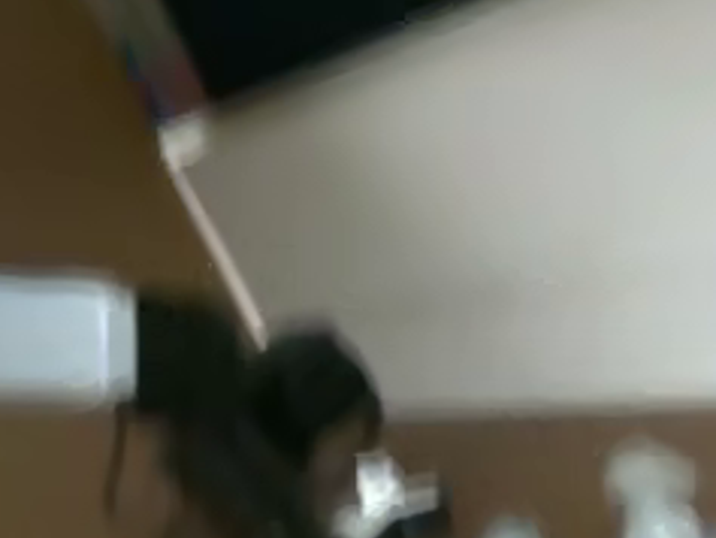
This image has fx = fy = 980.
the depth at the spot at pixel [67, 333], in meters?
0.480
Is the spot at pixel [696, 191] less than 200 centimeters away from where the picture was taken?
Yes
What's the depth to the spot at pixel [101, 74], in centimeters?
118.7
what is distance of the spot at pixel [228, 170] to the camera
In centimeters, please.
117.1
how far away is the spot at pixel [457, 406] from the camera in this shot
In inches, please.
42.7
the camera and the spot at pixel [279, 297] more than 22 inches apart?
Yes
